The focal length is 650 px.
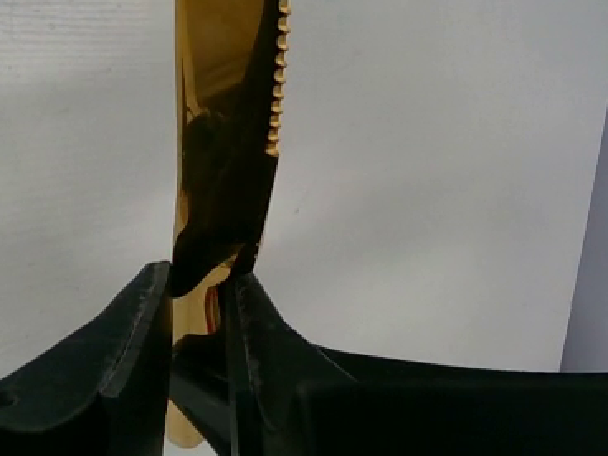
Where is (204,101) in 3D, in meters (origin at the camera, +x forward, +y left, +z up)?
(0.112, 0.018, 0.022)

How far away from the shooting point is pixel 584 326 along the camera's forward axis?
716 millimetres

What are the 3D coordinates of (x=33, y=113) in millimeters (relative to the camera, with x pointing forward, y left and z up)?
(229, 101, 43)

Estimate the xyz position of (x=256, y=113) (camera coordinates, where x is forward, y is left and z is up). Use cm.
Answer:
(11.4, 0.9, 2.0)

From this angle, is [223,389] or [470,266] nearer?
[223,389]

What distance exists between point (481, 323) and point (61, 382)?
0.50 m

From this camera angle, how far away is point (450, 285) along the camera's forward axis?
48.9 centimetres

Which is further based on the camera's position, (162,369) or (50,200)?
(50,200)

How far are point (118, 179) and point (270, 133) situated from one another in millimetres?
162

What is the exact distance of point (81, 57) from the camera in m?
0.24

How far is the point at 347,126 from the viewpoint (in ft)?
1.18

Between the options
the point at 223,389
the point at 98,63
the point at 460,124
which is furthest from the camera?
the point at 460,124

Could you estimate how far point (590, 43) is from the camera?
1.793 ft

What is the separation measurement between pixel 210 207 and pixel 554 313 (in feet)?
1.92

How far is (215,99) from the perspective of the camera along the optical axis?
0.11 metres

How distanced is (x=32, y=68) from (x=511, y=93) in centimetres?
35.4

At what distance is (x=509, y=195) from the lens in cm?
51.8

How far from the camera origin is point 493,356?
0.58 meters

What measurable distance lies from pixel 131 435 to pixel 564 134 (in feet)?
1.78

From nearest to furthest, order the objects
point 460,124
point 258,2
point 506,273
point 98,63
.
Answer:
1. point 258,2
2. point 98,63
3. point 460,124
4. point 506,273

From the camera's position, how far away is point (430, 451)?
0.108 feet

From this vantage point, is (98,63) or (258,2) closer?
(258,2)

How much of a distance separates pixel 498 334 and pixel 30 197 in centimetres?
44.1
